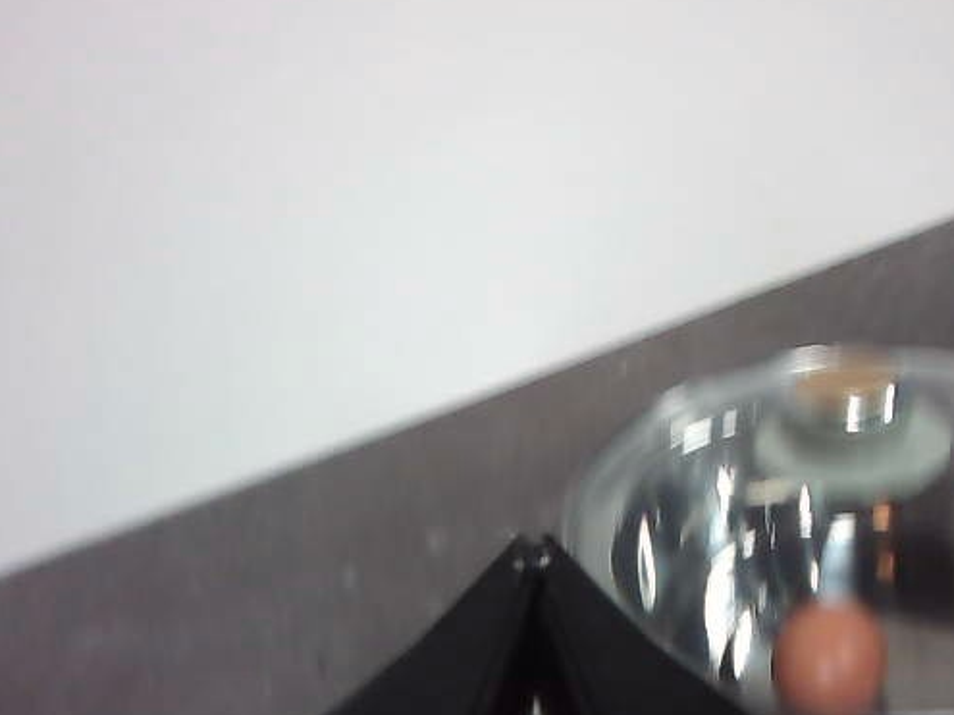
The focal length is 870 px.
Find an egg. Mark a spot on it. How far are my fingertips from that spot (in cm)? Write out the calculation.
Where the fingertips would meet: at (532, 565), depth: about 13.3 cm
Egg: at (829, 665), depth: about 33.7 cm
Ahead = object depth - fingertip depth = 33.7 - 13.3 = 20.4 cm
Right of the fingertips: about 11.4 cm
Down from the fingertips: about 7.9 cm
Total distance = sqrt(ahead^2 + right^2 + down^2) = sqrt(20.4^2 + 11.4^2 + 7.9^2) = 24.7 cm
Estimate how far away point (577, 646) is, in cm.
9.5
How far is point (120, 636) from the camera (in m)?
0.610
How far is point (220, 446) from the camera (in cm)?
75.7
